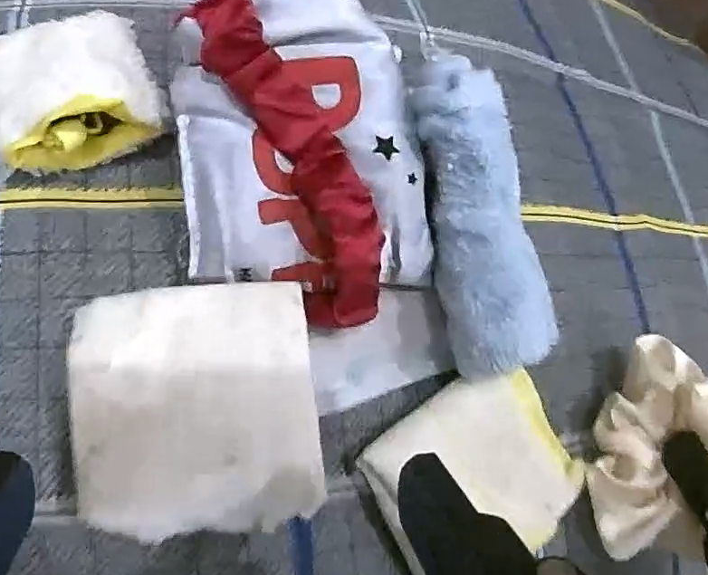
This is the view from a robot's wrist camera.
[INFO] viewer distance to the point at column 496, row 535 (mm): 85
[INFO] viewer distance to the white-yellow folded cloth located at column 487, row 457 (mm): 185
[INFO] viewer distance to the white-and-yellow rolled towel located at column 66, row 91 (mm): 149
[INFO] viewer distance to the point at column 57, row 322 (mm): 165
[INFO] viewer distance to the folded white cloth located at column 193, row 403 (mm): 147
[INFO] viewer distance to the fluffy light-blue towel located at column 483, row 213 (mm): 184
